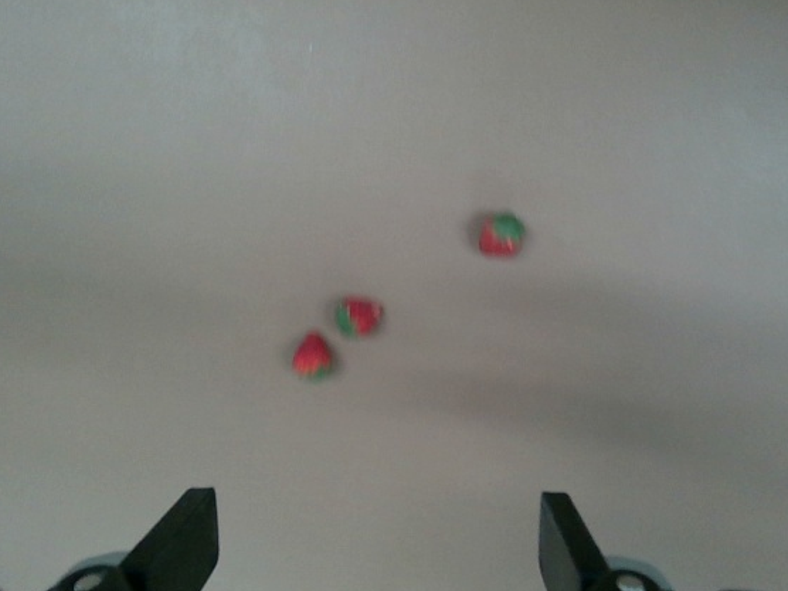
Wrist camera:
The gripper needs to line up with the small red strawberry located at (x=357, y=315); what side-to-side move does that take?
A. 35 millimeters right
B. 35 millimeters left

B

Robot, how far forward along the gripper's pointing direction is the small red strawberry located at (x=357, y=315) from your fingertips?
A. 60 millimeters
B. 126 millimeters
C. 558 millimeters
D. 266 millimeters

D

